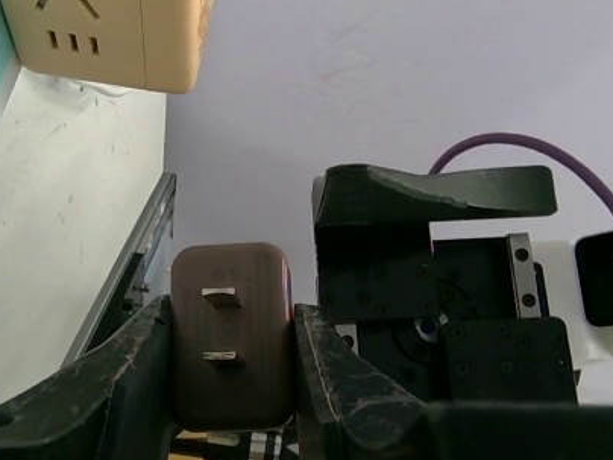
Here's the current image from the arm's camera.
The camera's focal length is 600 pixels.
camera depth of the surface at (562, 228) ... 794 millimetres
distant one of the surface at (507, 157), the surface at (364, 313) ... the surface at (507, 157)
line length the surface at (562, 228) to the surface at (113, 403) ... 794 millimetres
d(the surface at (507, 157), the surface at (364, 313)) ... 556 millimetres
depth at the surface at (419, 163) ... 768 millimetres
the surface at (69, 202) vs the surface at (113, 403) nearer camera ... the surface at (113, 403)
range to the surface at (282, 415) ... 128 millimetres
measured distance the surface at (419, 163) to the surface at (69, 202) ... 506 millimetres
